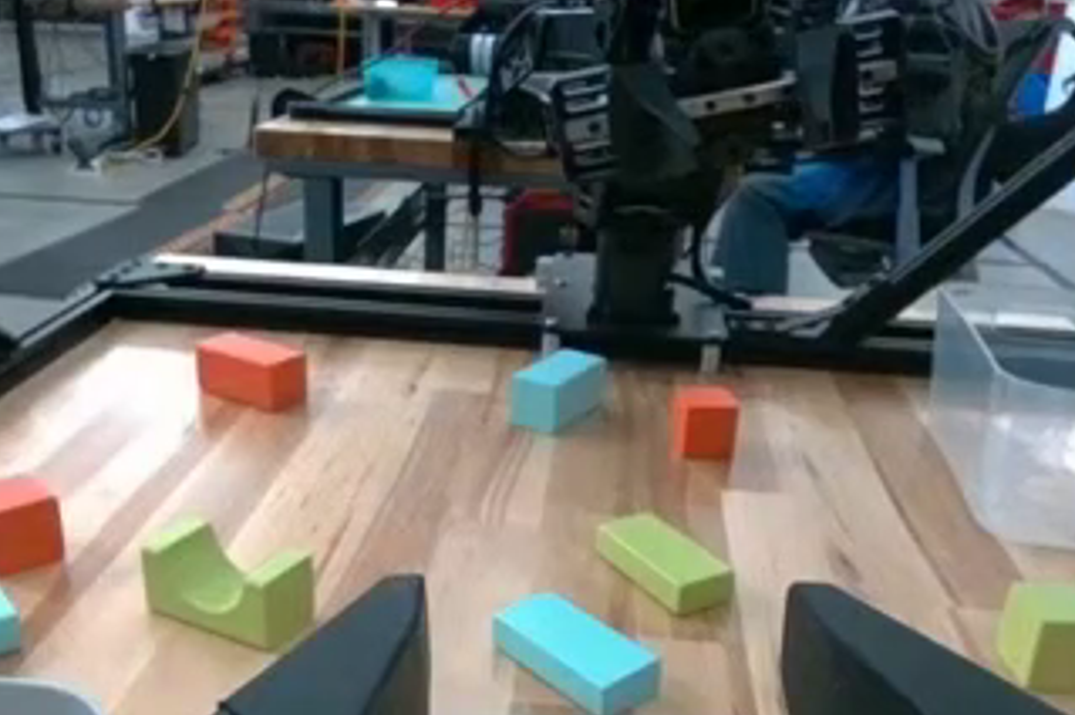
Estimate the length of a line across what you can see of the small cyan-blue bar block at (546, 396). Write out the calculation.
Actual size ~ 6.3 cm
Edge pixels: (511, 414), (604, 367)
Size in the image = sqrt((604 - 511)**2 + (414 - 367)**2) = 104 px
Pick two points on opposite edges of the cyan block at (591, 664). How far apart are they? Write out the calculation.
Actual size ~ 6.4 cm
Edge pixels: (503, 611), (647, 698)
Size in the image = sqrt((647 - 503)**2 + (698 - 611)**2) = 168 px
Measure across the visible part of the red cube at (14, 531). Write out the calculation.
Actual size ~ 3.8 cm
Edge pixels: (6, 481), (21, 571)
Size in the image = sqrt((21 - 6)**2 + (571 - 481)**2) = 91 px
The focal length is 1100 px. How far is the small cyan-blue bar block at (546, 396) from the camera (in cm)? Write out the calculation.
Distance from the camera = focal length * actual size / size in the image = 1100 * 6.3 / 104 = 66.6 cm
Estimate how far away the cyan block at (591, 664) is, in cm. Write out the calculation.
Distance from the camera = focal length * actual size / size in the image = 1100 * 6.4 / 168 = 41.9 cm
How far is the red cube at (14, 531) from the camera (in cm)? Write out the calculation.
Distance from the camera = focal length * actual size / size in the image = 1100 * 3.8 / 91 = 45.9 cm
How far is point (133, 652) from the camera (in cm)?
40.6
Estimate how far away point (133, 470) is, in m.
0.550
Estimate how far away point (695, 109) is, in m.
0.562
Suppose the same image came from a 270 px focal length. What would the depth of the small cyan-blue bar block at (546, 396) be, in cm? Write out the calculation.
Distance from the camera = focal length * actual size / size in the image = 270 * 6.3 / 104 = 16.4 cm
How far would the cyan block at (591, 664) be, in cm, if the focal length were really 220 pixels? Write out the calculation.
Distance from the camera = focal length * actual size / size in the image = 220 * 6.4 / 168 = 8.4 cm
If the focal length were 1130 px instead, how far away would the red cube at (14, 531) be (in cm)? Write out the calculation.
Distance from the camera = focal length * actual size / size in the image = 1130 * 3.8 / 91 = 47.2 cm
